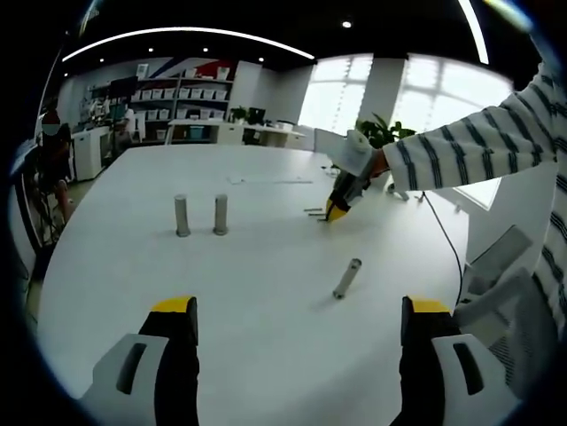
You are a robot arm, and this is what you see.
Please tell me the depth of pixel (253, 102) as seen from the camera. (Unit: meters)
4.59 m
Could you work out the distance between pixel (202, 247) and pixel (312, 56), in meters?
4.54 m
Give the range difference of pixel (281, 137) relative to pixel (202, 247). (Unit: meters)
2.96 m
i need the depth for pixel (267, 69)
(Unit: meters)
4.27 m
Tell which is farther away: pixel (368, 201) or pixel (312, 56).
pixel (312, 56)
What's the z-distance of pixel (242, 323) from the camera, in meters?
0.17 m
